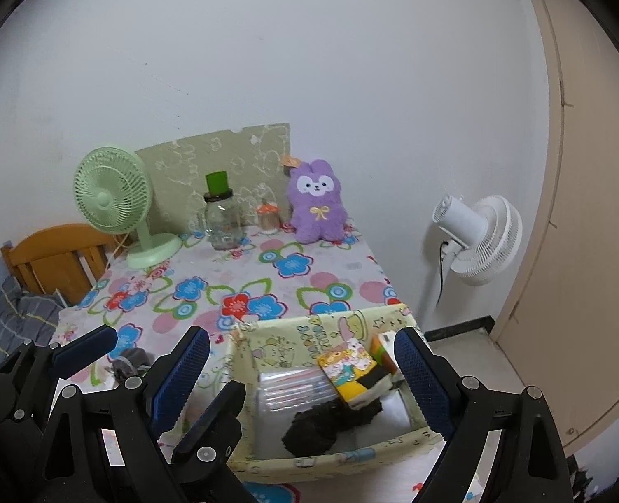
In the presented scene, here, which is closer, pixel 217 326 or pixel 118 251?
pixel 217 326

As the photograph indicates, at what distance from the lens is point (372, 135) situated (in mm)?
643

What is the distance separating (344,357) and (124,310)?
44.6 cm

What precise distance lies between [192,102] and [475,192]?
0.946 metres

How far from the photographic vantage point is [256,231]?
68.7 centimetres

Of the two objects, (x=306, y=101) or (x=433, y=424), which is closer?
(x=433, y=424)

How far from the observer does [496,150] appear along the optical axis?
675 mm

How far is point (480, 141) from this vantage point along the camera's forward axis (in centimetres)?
66.1

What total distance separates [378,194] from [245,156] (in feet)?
1.311

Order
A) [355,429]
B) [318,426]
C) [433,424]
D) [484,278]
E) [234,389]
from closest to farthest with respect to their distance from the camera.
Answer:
[433,424] → [234,389] → [318,426] → [355,429] → [484,278]

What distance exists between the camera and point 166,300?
43.8cm

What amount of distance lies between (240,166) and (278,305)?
1.368 ft

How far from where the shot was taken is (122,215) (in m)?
0.446

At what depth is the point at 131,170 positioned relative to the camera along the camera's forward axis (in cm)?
41.4

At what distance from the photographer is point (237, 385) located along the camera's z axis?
0.338 feet

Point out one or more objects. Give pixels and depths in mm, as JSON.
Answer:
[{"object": "white floor fan", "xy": [480, 237], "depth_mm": 600}, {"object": "yellow-green fabric box", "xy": [344, 458], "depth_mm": 130}, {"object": "colourful packet", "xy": [351, 369], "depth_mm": 230}, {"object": "purple plush rabbit", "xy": [317, 207], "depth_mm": 593}, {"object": "floral tablecloth", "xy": [237, 275], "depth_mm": 508}]

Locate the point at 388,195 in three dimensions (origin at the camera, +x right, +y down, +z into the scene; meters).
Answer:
(0.243, -0.171, 0.737)

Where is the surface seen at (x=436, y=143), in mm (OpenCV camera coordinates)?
(393, -335, 665)
